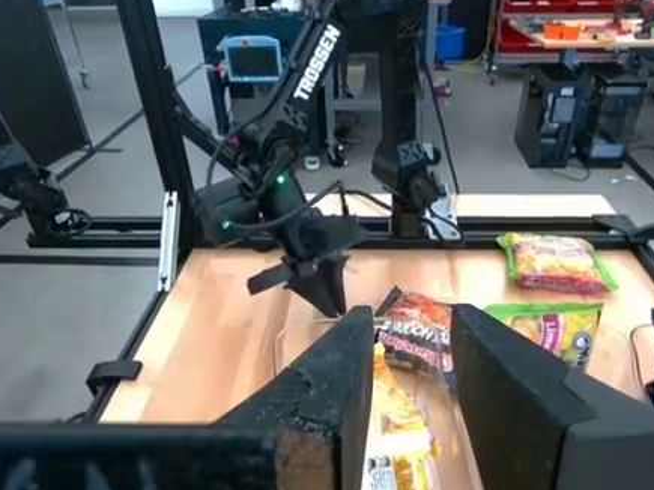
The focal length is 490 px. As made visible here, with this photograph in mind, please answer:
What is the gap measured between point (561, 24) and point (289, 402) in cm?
331.5

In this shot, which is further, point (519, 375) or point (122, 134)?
point (122, 134)

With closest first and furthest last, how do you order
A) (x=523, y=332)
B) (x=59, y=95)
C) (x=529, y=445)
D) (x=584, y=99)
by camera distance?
(x=529, y=445) < (x=523, y=332) < (x=584, y=99) < (x=59, y=95)

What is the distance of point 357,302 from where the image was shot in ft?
2.26

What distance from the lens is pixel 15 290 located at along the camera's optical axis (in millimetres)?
2135

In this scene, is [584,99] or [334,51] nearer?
[334,51]

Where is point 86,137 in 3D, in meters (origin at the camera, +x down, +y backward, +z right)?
(-0.733, -3.396, -1.629)

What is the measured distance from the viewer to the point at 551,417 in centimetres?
5.8

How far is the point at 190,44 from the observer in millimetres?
4896

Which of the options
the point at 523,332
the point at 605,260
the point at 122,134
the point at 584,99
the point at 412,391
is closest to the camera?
the point at 523,332

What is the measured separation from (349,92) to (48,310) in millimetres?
2013

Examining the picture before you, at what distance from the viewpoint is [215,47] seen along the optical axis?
259.7 centimetres

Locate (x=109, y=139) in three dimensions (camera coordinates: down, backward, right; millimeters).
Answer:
(-743, -3483, -1517)

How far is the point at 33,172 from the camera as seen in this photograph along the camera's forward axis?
77.7cm

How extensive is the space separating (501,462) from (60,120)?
3.61m

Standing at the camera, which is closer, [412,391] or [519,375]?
[519,375]

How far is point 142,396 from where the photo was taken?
1.891 feet

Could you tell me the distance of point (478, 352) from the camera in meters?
0.08

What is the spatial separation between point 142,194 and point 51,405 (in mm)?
1394

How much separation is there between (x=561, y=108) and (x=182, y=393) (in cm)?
276.6

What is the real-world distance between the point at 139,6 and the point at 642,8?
3160mm

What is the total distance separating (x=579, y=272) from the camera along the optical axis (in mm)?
669

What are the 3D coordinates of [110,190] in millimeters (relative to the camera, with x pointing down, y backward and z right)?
(-312, -2825, -1219)
